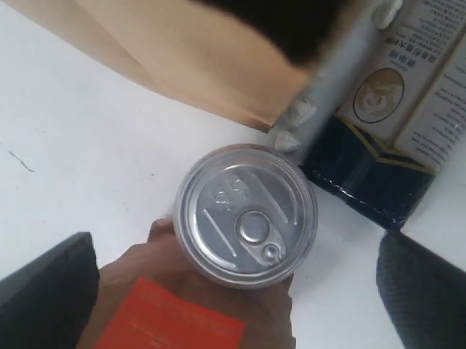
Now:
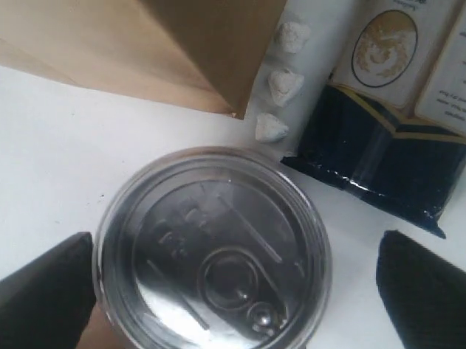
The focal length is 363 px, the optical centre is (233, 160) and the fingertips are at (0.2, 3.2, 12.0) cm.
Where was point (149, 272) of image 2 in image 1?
[204, 217]
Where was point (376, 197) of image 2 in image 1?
[357, 203]
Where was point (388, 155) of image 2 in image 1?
[370, 173]
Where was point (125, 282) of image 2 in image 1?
[190, 220]
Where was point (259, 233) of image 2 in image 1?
[276, 202]
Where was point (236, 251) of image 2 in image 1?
[260, 211]
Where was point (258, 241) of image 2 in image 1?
[274, 206]
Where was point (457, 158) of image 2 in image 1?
[421, 182]
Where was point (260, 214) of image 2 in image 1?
[278, 190]
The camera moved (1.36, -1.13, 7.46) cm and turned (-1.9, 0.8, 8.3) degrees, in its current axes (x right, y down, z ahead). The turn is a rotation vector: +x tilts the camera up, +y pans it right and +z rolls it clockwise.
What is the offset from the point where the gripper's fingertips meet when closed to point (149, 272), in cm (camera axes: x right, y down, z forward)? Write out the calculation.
In image 1: (204, 217)
Lens distortion: small
Corrected for the turn = (204, 217) rotated by (1.9, -0.8, -8.3) degrees = (207, 209)
Shift in y = 209 - 272 = -63 px
Pixels from centre = 209 - 160 = 49 px
Depth = (focal length * move down - pixels from centre * move ahead) / shift = (363 * (-1.13) - 49 * 7.46) / (-63) = (-410.19 - 365.54) / (-63) = -775.73 / (-63) = 12.3 cm
Right of the camera = (x - centre x) * depth / focal length = (149 - 233) * 12.3 / 363 = -2.8 cm
Down from the camera = (y - centre y) * depth / focal length = (272 - 160) * 12.3 / 363 = 3.8 cm
Offset = (right, down, depth) - fingertips = (-2.8, 3.8, 12.3) - (0.2, 3.2, 12.0) = (-3.0, 0.6, 0.3) cm
Between the fingers? maybe
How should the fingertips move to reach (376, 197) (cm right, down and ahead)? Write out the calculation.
In image 1: (357, 203)
Lens distortion: small
Corrected for the turn = (357, 203) rotated by (1.9, -0.8, -8.3) degrees = (355, 173)
Shift in y = 173 - 197 = -24 px
Pixels from centre = 173 - 160 = 13 px
Depth = (focal length * move down - pixels from centre * move ahead) / shift = (363 * (-1.13) - 13 * 7.46) / (-24) = (-410.19 - 96.98) / (-24) = -507.17 / (-24) = 21.1 cm
Right of the camera = (x - centre x) * depth / focal length = (376 - 233) * 21.1 / 363 = 8.3 cm
Down from the camera = (y - centre y) * depth / focal length = (197 - 160) * 21.1 / 363 = 2.2 cm
Offset = (right, down, depth) - fingertips = (8.3, 2.2, 21.1) - (0.2, 3.2, 12.0) = (8.1, -1.0, 9.1) cm
Between the fingers? no
